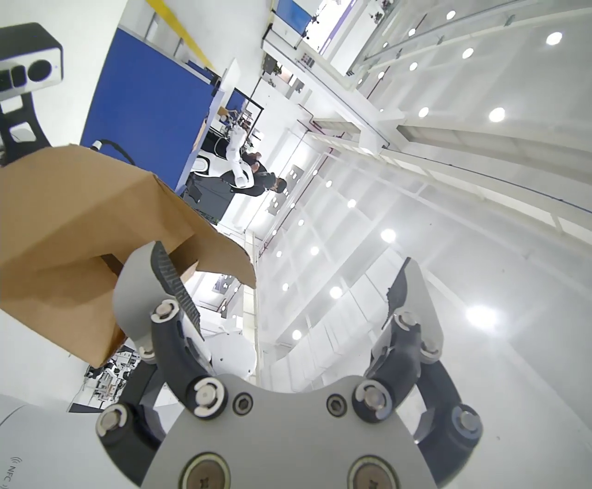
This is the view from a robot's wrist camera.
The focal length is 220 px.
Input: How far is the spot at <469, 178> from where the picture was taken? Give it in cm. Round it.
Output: Estimated at 358 cm.
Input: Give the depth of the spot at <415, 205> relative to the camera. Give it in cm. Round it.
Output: Close to 513 cm.
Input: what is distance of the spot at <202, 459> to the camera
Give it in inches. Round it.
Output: The depth is 2 in.
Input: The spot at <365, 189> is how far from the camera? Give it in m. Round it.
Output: I'd estimate 6.52 m.
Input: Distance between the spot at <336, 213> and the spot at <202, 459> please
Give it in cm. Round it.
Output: roughly 722 cm
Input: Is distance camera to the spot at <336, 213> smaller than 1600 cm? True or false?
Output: true
